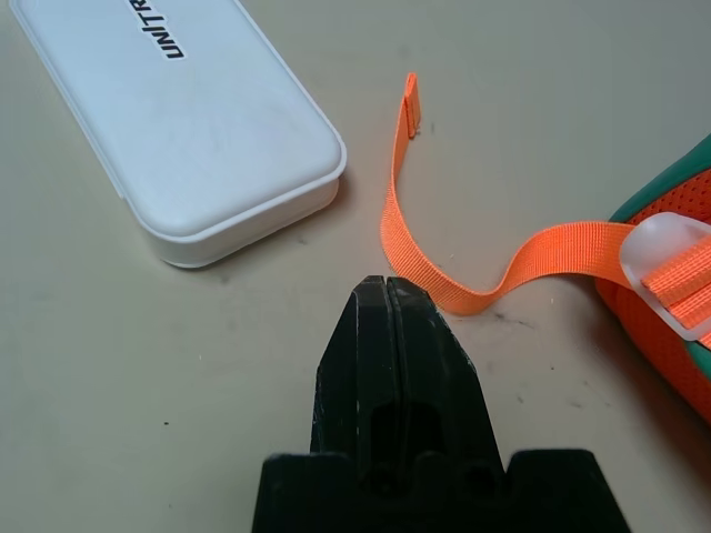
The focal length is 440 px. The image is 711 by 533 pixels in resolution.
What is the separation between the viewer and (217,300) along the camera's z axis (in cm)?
17.7

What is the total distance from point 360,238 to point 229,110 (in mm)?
79

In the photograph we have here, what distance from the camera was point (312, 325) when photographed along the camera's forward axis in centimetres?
18.1

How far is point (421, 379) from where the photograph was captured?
82 millimetres

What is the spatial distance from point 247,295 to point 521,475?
0.137 meters

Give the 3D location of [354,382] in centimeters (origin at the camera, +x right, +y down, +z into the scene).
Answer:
(0.1, 2.2, 8.4)

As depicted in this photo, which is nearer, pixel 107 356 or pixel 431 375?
pixel 431 375

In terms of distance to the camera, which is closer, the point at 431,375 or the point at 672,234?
the point at 431,375

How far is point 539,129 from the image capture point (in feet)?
0.836

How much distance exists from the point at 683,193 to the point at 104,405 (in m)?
0.230

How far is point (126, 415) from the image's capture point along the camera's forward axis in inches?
6.02

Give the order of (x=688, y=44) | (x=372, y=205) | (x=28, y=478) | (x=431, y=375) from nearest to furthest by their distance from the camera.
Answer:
(x=431, y=375), (x=28, y=478), (x=372, y=205), (x=688, y=44)

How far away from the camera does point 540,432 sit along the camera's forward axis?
18.2cm

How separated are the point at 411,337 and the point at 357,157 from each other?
0.149m

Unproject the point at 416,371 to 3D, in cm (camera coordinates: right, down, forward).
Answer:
(1.3, 2.0, 8.4)

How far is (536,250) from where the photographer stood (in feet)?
0.689

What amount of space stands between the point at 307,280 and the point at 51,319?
3.84 inches

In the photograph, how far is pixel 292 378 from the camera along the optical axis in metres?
0.170

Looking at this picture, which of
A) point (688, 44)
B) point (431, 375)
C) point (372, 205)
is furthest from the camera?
point (688, 44)

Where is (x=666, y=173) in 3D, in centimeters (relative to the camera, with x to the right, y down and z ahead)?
(13.5, -3.9, 18.4)

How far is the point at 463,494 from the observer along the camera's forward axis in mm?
60

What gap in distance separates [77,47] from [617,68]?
0.321 m

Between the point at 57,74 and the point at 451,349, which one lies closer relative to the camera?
the point at 451,349
